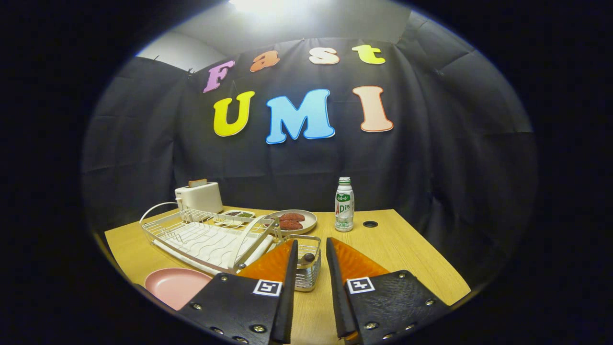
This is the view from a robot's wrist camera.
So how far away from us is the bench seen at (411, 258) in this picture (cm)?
Its depth is about 25.8cm.
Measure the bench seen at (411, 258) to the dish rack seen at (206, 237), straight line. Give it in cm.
Around 57.0cm, point to point.
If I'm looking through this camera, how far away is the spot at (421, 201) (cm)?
Maybe 63.1cm.
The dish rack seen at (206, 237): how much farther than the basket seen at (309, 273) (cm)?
Roughly 17.2cm farther from the camera.
